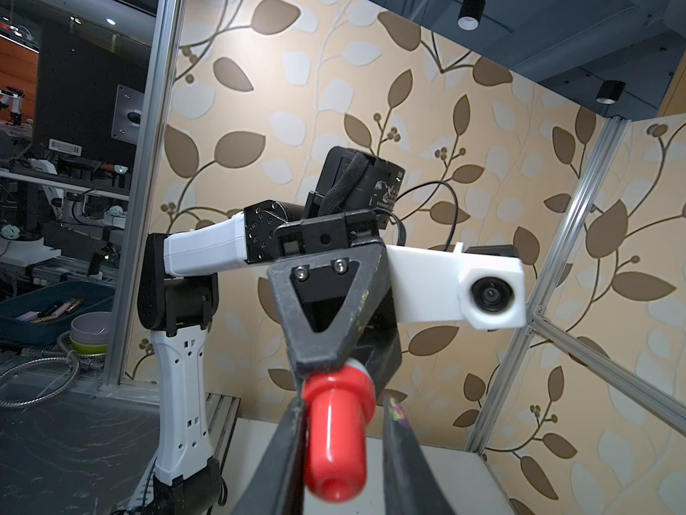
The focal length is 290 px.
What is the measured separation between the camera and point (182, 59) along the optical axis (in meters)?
0.575

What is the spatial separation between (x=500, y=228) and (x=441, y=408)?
52.5cm

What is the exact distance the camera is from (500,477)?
817 millimetres

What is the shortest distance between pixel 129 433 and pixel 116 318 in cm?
23.2

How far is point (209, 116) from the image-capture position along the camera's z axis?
0.606 metres

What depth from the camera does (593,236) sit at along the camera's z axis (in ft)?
2.347

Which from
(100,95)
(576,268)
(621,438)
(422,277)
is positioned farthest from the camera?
(576,268)

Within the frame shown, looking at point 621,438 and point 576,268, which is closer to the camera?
point 621,438

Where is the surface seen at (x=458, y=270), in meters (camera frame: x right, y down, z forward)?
(0.068, 0.007, 0.170)

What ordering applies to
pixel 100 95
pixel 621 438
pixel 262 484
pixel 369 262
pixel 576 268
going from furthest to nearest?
pixel 576 268
pixel 100 95
pixel 621 438
pixel 369 262
pixel 262 484

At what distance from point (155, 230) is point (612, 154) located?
43.80 inches

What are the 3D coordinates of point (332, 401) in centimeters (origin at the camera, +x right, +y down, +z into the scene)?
(-0.3, 4.3, 9.3)

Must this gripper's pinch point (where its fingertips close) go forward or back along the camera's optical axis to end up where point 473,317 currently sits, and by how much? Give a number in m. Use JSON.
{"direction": "forward", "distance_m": 0.072}

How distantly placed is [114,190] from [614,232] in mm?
1241

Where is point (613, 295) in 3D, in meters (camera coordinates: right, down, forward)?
(0.608, 0.079, 0.643)

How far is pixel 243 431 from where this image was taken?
0.711m

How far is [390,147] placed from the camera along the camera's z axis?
0.666 meters

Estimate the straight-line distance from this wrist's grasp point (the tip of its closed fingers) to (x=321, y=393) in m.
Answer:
0.011

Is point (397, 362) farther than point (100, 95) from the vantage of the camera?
No

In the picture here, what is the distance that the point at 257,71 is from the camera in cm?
59.5

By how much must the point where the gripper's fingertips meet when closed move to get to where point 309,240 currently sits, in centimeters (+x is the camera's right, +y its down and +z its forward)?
(-2.2, -5.9, 8.6)

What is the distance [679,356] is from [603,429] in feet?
0.663

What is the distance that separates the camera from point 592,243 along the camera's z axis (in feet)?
2.346

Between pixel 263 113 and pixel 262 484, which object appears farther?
pixel 263 113

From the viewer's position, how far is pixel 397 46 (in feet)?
2.011

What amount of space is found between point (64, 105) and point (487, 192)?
965 millimetres

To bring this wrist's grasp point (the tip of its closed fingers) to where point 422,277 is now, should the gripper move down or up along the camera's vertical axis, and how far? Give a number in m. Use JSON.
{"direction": "up", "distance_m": 0.038}
